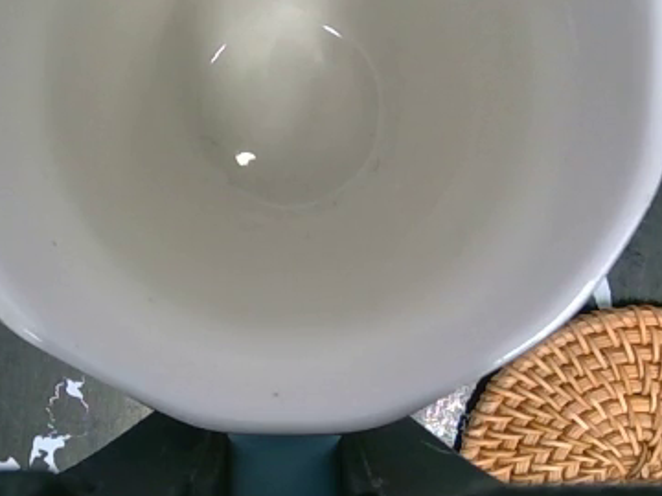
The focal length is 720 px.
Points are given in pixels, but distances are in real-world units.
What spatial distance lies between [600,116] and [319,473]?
0.057 metres

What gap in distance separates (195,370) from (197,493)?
0.59 inches

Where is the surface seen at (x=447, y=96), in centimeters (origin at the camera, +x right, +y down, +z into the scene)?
(1.6, -2.1, 10.3)

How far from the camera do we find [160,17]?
0.341 feet

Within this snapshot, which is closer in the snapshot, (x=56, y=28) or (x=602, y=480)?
(x=56, y=28)

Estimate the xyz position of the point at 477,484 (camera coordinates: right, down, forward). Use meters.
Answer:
(0.016, 0.026, 0.077)

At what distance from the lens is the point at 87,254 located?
0.089m

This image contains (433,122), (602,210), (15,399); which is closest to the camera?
(602,210)

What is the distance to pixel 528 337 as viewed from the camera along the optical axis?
0.082m

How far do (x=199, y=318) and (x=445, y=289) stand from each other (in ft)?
0.103

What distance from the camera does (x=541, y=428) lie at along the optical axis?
0.202 m

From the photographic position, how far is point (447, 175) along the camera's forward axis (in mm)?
100

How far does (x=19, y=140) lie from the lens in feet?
0.277

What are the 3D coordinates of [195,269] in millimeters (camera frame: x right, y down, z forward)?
(-19, 3, 99)

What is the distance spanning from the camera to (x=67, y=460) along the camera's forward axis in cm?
20.3

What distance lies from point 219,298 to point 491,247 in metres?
0.036

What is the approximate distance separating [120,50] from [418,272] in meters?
0.051

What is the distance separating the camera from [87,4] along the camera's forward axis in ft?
0.301

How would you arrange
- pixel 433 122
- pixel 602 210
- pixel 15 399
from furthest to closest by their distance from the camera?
pixel 15 399 > pixel 433 122 > pixel 602 210

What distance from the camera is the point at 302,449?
0.095m

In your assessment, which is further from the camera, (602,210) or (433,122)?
(433,122)
